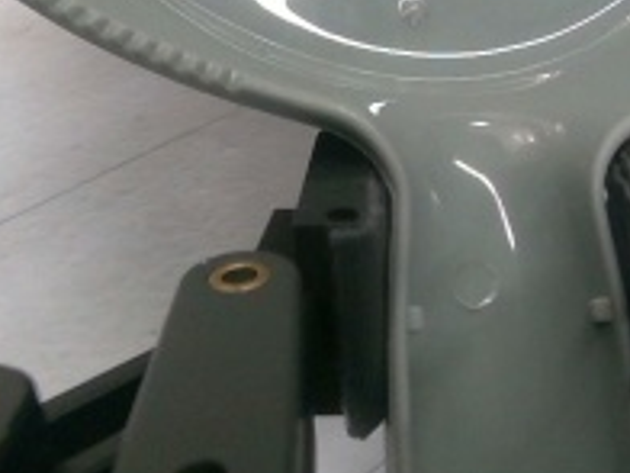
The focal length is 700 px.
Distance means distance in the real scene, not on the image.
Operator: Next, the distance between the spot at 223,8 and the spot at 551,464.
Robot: 85mm
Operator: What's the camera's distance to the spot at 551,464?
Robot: 80mm
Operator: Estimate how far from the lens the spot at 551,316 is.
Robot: 87mm
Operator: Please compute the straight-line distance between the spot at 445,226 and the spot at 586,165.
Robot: 22mm
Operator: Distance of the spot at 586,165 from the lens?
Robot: 94mm
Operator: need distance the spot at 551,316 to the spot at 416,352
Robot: 18mm
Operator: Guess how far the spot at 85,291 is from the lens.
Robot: 163mm
